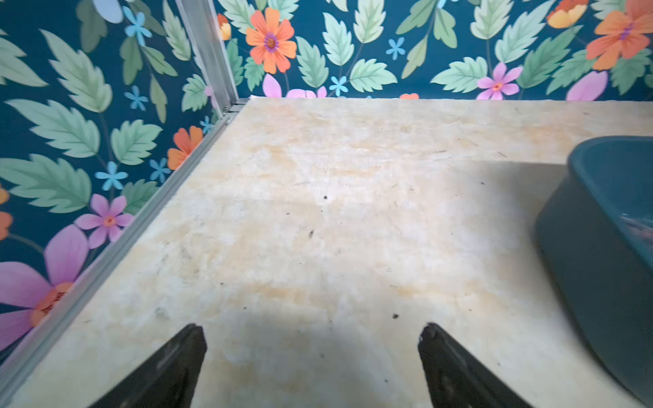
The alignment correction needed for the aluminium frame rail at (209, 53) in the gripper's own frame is 18 centimetres left and 13 centimetres up.
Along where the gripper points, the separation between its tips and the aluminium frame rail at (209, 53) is 38 centimetres.
